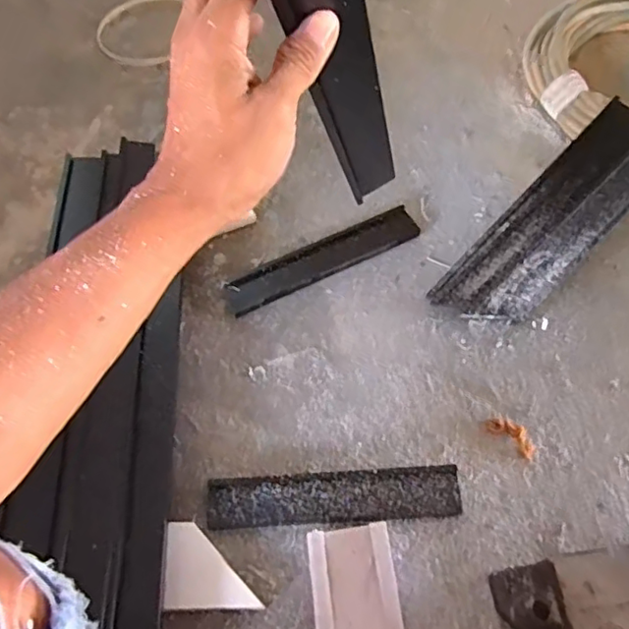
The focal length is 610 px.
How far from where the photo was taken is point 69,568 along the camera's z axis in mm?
550

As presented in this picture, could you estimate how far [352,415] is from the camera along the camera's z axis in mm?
663

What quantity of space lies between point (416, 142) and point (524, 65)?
0.222 m

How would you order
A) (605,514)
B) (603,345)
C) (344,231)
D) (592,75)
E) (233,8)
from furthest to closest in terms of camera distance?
(592,75)
(344,231)
(603,345)
(605,514)
(233,8)

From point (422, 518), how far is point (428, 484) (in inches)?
1.37

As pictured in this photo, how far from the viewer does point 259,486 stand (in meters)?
0.616

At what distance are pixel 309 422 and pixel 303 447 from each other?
0.029 meters

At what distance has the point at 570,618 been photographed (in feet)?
1.583

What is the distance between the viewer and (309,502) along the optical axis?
0.606 m

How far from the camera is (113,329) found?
298 millimetres

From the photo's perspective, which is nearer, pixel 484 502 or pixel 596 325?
pixel 484 502

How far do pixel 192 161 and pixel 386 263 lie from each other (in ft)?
1.592

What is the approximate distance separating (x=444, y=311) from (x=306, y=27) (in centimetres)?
46.1

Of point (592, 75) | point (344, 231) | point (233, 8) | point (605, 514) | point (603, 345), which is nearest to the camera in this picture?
point (233, 8)

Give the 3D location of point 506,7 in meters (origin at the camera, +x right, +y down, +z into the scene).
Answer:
(0.332, -0.531, 1.030)

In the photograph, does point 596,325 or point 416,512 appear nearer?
point 416,512

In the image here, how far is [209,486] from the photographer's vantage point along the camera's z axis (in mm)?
620

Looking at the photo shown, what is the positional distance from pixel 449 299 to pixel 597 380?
183mm

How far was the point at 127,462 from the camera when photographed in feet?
1.994

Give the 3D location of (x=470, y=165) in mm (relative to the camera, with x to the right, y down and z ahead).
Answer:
(219, -209, 846)

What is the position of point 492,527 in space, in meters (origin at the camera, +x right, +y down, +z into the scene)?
(0.174, 0.207, 0.597)

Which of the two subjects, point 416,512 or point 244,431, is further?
point 244,431

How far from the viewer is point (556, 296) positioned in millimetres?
725
